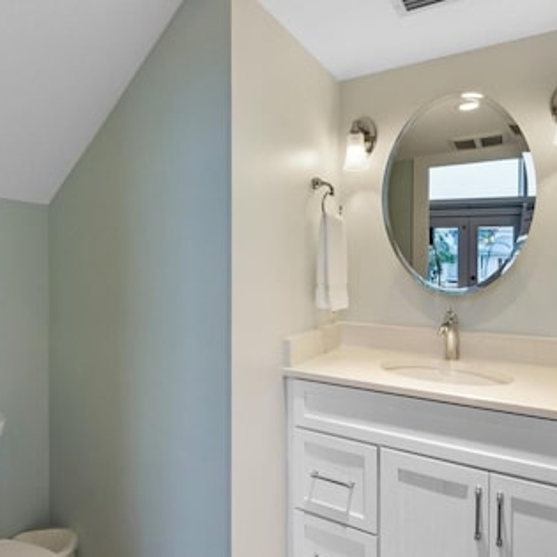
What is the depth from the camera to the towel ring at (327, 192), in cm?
187.8
